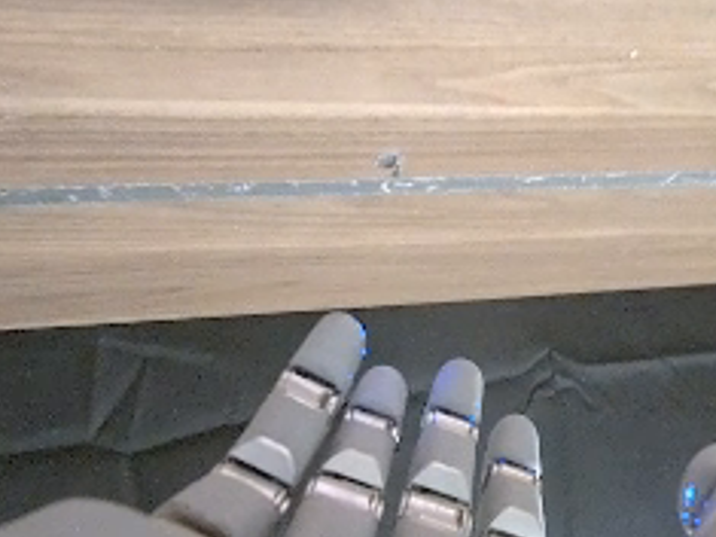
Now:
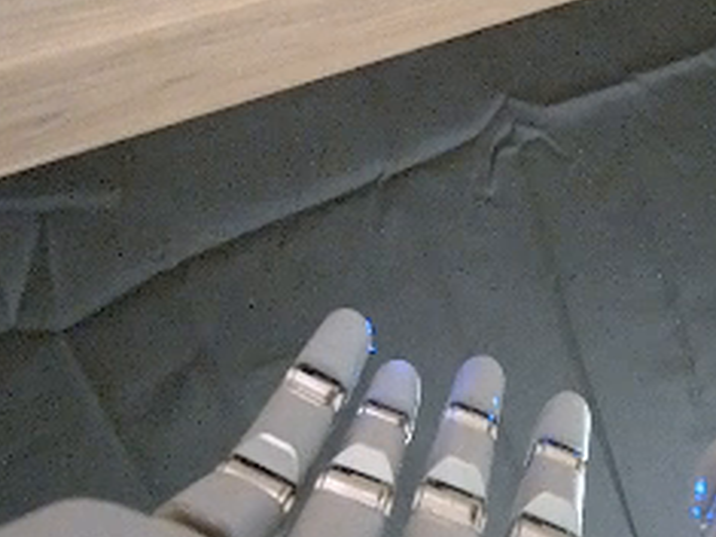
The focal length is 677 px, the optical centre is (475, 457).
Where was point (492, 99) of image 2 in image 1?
[538, 349]
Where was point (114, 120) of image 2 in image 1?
[227, 301]
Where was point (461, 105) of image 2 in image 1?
[511, 349]
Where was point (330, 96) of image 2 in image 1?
[404, 319]
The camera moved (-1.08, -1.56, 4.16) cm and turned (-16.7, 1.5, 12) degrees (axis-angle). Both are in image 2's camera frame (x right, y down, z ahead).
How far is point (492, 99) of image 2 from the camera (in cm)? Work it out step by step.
In image 1: (538, 349)
Lens distortion: small, but non-square pixels can throw off triangulation
Depth by eye ≈ 55.9 cm
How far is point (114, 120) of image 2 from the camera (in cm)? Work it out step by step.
In image 1: (227, 301)
Lens distortion: small, but non-square pixels can throw off triangulation
Depth by eye ≈ 42.2 cm
